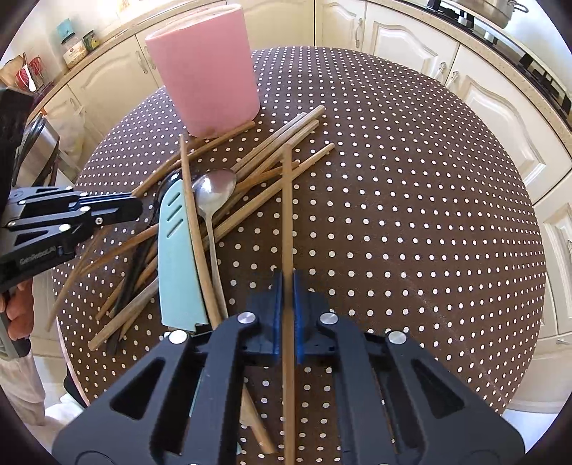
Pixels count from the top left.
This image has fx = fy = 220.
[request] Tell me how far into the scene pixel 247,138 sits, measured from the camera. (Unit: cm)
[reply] about 18.0 cm
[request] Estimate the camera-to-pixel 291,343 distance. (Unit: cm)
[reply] about 10.7 cm
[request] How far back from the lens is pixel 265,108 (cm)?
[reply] about 20.0 cm
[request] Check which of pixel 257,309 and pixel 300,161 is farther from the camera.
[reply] pixel 300,161
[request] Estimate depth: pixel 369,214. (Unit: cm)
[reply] about 14.5 cm
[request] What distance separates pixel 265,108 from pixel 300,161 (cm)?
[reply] about 8.1 cm
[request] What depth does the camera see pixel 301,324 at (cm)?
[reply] about 7.8 cm
